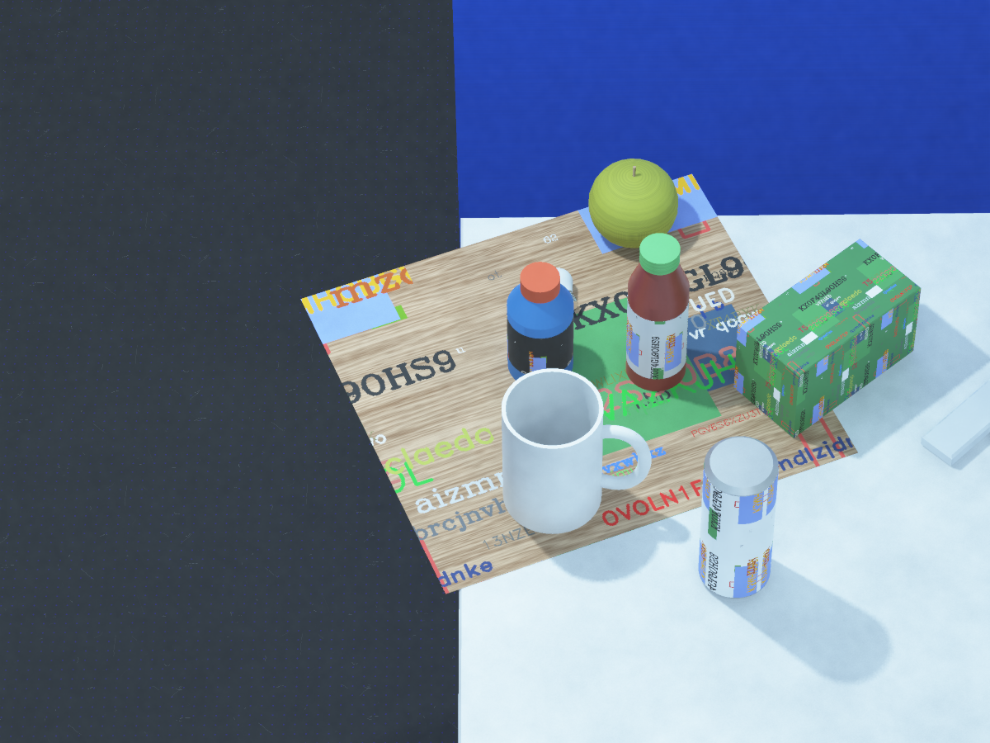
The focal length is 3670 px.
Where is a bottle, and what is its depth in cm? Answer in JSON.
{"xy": [539, 322], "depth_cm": 275.5}
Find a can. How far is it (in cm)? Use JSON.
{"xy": [737, 516], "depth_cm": 260.6}
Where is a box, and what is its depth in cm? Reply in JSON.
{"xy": [826, 338], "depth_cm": 274.2}
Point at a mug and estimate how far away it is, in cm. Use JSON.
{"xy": [559, 451], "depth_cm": 264.9}
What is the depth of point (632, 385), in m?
2.814
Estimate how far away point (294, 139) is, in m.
3.853
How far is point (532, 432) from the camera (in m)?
2.742
